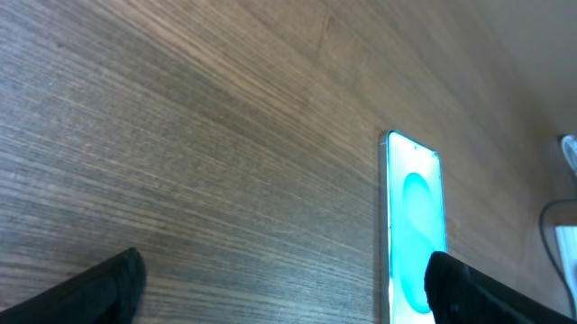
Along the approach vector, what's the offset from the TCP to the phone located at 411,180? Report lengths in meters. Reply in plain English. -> Only counting the approach direction, the phone located at 411,180 is forward of the fingertip plane by 0.113 meters.
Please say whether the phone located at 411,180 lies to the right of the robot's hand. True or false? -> true
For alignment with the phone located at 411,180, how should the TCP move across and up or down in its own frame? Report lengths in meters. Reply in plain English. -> The sideways and vertical offset from the gripper's axis to the phone located at 411,180 is 0.089 meters to the right and 0.032 meters down.
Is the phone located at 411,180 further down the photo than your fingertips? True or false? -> False.
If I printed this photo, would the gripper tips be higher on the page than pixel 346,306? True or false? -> True.
